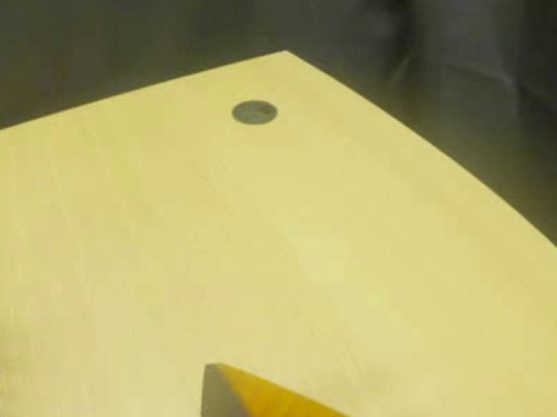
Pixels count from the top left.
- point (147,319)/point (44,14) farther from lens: Point (44,14).
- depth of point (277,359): 12.1 inches.
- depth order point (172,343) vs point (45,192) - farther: Point (45,192).
